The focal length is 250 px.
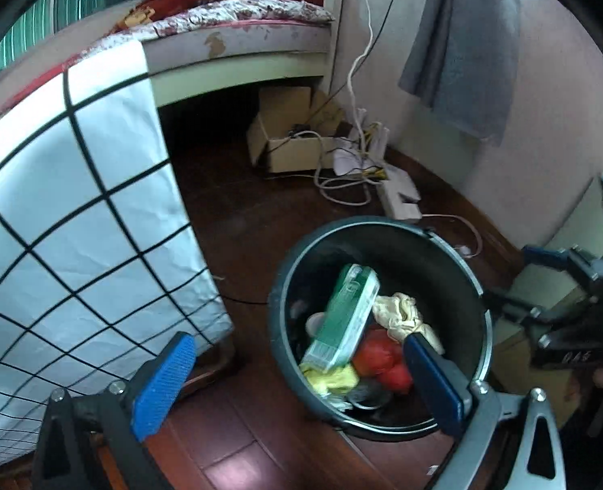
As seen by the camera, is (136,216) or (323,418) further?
(323,418)

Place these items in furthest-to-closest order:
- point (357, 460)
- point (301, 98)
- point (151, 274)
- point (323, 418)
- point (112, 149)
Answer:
point (301, 98) → point (357, 460) → point (323, 418) → point (151, 274) → point (112, 149)

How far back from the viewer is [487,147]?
51.8 cm

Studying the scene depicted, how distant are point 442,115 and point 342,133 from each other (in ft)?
1.789

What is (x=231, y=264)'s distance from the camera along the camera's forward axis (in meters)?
0.526

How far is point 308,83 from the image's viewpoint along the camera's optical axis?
81.1 cm

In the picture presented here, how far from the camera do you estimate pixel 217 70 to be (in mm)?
548

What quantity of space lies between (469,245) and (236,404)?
2.351ft

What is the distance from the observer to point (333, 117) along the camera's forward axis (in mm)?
720

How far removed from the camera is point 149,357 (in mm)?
169

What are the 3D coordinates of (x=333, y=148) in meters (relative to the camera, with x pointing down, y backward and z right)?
(-0.300, -0.724, 0.098)

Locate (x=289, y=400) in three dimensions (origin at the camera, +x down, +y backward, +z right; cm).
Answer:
(25.9, -35.6, -1.9)

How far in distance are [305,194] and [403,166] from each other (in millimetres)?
384

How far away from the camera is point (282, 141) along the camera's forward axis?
66.8 cm

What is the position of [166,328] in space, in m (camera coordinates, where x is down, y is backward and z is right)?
(0.061, -0.159, -0.102)

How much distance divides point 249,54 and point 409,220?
26.12 inches

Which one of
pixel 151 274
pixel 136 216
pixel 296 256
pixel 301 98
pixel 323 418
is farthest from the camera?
pixel 301 98

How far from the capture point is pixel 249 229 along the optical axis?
1.945ft

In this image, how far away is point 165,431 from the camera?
0.944 ft

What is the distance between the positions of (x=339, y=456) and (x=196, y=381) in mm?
266

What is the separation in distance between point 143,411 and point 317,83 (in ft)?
3.383

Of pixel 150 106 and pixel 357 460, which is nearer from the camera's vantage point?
pixel 150 106

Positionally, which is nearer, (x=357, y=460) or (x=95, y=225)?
(x=95, y=225)
